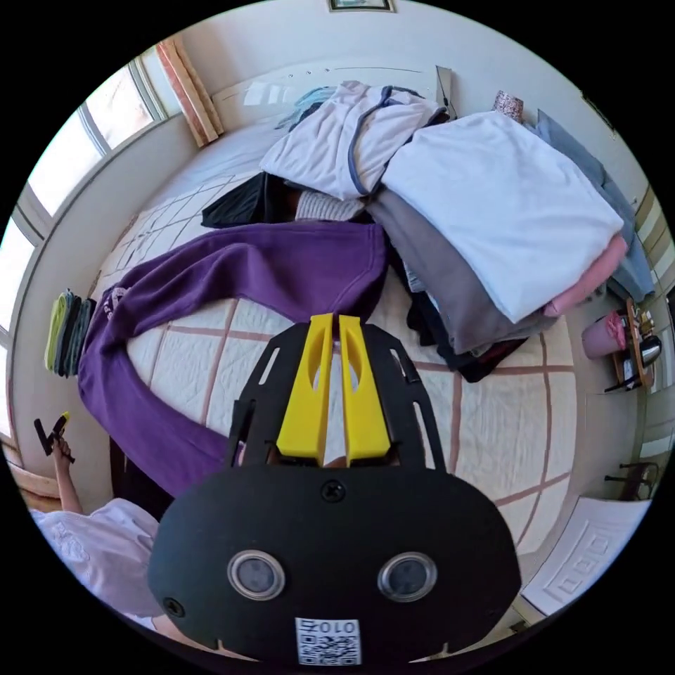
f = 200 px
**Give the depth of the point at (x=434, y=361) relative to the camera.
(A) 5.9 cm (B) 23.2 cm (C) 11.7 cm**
(B)

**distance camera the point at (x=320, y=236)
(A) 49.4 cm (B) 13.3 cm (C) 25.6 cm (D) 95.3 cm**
(C)

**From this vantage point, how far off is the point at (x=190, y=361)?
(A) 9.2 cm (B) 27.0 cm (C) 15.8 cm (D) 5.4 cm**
(B)

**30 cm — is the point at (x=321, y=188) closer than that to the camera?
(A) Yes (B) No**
(A)

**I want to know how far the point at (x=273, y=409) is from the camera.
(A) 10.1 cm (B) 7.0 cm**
(B)

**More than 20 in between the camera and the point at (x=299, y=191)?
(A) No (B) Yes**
(A)

